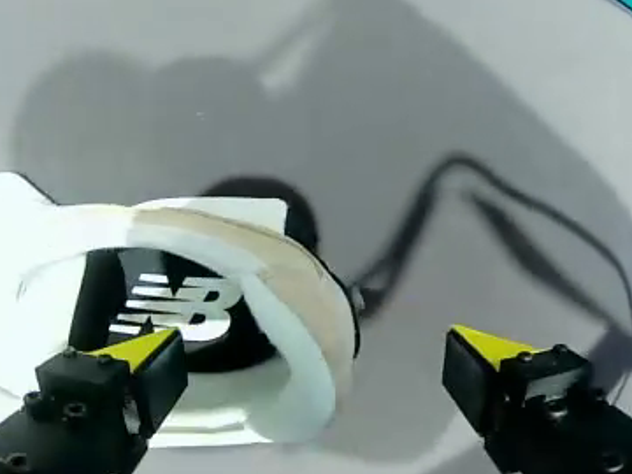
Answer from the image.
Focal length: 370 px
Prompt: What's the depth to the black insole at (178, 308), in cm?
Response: 14.8 centimetres.

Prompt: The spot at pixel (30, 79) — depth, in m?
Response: 0.154 metres.

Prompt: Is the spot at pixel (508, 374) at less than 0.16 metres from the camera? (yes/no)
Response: Yes.

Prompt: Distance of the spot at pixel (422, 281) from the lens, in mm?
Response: 214 millimetres.

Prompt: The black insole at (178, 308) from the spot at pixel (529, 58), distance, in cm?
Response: 27.3 centimetres.

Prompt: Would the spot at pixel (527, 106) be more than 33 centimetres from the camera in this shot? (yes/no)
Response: No.

